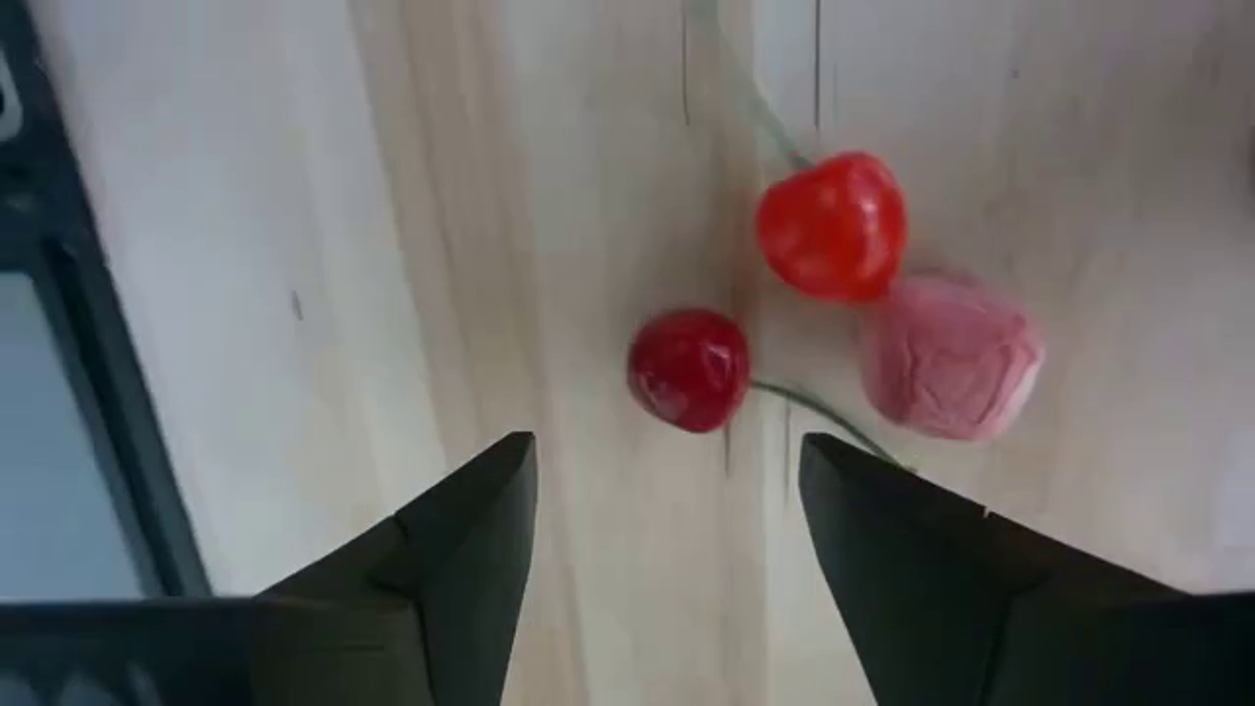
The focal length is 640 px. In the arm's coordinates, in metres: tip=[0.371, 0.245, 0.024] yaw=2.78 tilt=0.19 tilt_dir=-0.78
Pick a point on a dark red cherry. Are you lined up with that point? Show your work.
Dark red cherry: at (687, 367)
Spot straight below the gripper: (695, 426)
Gap right in the image: about -0.002 m
Gap up in the image: about 0.012 m
Image right, in the arm's axes = (cos(yaw), sin(yaw)) = (cos(2.78), sin(2.78)) = (-0.935, 0.354)
Image up, in the arm's axes = (-sin(yaw), cos(yaw)) = (-0.354, -0.935)
Move = gap right * image right + gap up * image up = -0.002 * (-0.935, 0.354) + 0.012 * (-0.354, -0.935) = (-0.002, -0.012) m
Goal = tip + move = (0.371, 0.245) + (-0.002, -0.012) = (0.369, 0.233) m
Distance to move = sqrt((-0.002)^2 + (-0.012)^2) = 0.012 m
Lined up (within 0.02 m)? 0.012 < 0.02, so yes
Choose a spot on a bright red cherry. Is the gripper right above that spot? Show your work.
Bright red cherry: at (834, 226)
Spot straight below the gripper: (695, 426)
Gap right in the image: about 0.022 m
Gap up in the image: about 0.039 m
Image right, in the arm's axes = (cos(yaw), sin(yaw)) = (cos(2.78), sin(2.78)) = (-0.935, 0.354)
Image up, in the arm's axes = (-sin(yaw), cos(yaw)) = (-0.354, -0.935)
Move = gap right * image right + gap up * image up = 0.022 * (-0.935, 0.354) + 0.039 * (-0.354, -0.935) = (-0.034, -0.029) m
Goal = tip + move = (0.371, 0.245) + (-0.034, -0.029) = (0.337, 0.216) m
Distance to move = sqrt((-0.034)^2 + (-0.029)^2) = 0.045 m
Lined up (within 0.02 m)? 0.045 >= 0.02, so no
